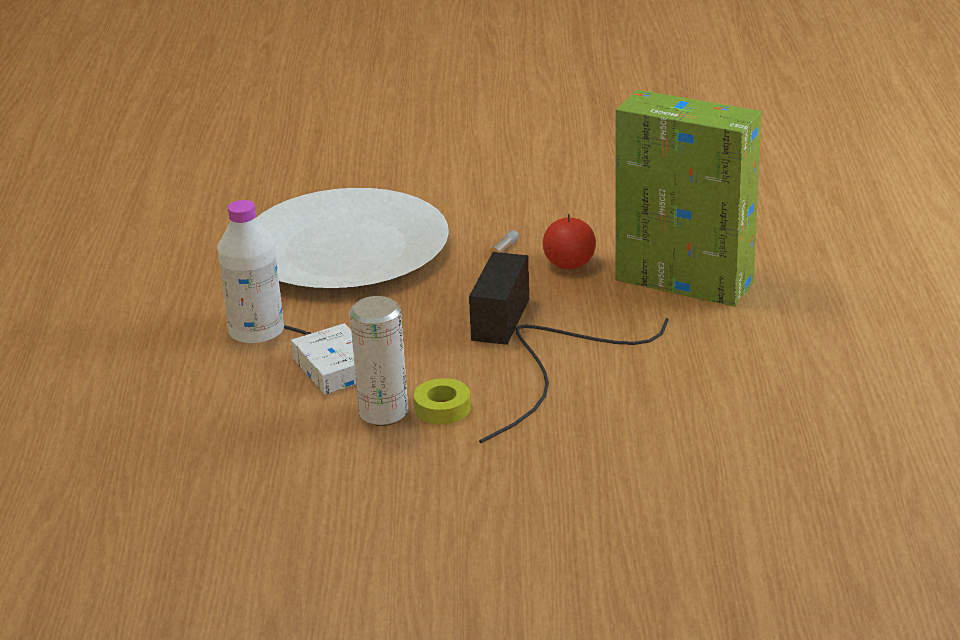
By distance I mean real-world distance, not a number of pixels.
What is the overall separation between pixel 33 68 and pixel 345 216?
2.446 ft

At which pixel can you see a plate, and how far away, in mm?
[352, 236], 2257 mm

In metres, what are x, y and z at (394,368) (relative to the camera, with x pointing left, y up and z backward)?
(0.089, -0.051, -1.867)

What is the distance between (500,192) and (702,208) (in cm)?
39.0

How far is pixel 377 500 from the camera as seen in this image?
5.876 feet

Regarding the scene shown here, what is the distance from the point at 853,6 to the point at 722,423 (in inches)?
47.14

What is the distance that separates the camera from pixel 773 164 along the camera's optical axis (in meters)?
2.391

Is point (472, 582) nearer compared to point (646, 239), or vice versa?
point (472, 582)

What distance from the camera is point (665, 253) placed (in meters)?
2.091

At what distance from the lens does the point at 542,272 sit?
2.168 meters

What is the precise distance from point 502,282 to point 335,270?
0.833ft

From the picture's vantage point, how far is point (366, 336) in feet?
6.041

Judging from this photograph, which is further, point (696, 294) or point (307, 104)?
point (307, 104)

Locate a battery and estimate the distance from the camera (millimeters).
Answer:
(505, 242), 2210 millimeters

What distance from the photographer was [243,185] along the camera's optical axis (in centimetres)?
240.0

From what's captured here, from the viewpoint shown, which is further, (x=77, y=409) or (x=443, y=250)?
(x=443, y=250)

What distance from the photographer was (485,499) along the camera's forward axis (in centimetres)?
178.5

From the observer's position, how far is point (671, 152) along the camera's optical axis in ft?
6.629

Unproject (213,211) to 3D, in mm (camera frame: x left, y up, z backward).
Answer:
(348, 142, -2339)
